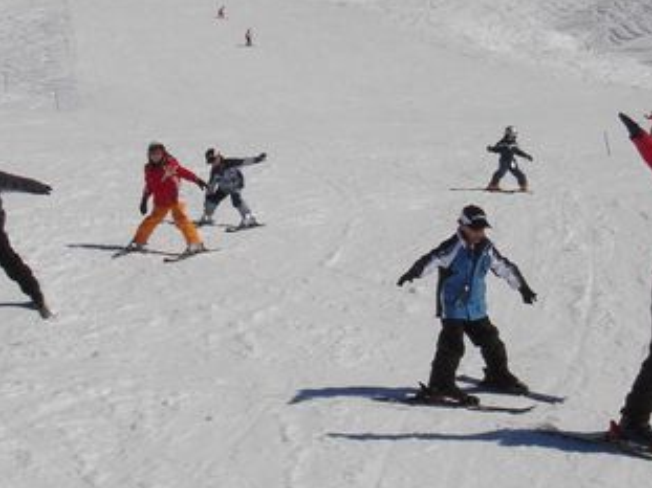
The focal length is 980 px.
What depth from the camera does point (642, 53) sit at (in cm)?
4194

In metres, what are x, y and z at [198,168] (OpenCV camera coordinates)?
(-2.52, -1.50, 19.79)

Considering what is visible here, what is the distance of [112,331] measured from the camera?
918 centimetres

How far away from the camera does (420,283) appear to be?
10.8 meters

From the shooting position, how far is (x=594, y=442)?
589 centimetres

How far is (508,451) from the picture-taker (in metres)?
5.86

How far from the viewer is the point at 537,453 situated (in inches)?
228

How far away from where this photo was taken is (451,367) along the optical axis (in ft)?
22.6

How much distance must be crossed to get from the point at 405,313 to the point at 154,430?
379 centimetres

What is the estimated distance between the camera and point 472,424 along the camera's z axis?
6.41 metres

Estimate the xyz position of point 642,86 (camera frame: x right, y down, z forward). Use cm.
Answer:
(1201, -597, 3666)

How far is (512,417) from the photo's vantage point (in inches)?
258

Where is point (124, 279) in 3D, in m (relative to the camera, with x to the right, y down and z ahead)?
(-2.24, 0.40, 11.21)
